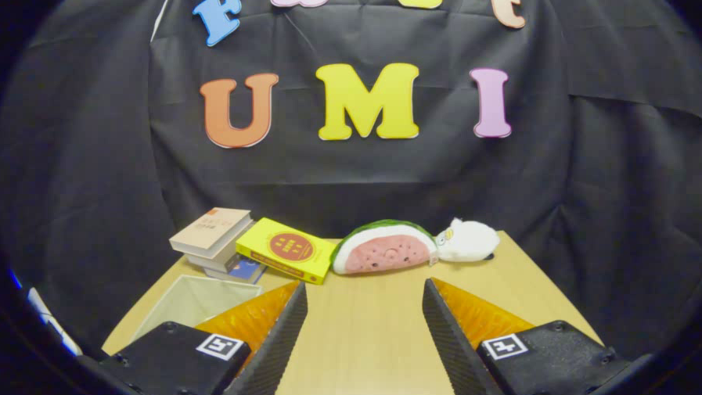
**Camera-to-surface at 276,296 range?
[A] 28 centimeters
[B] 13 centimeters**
[B]

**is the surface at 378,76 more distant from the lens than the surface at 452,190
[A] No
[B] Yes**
[A]

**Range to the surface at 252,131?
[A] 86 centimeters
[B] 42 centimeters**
[A]

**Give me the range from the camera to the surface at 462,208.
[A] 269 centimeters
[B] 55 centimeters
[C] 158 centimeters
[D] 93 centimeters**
[D]

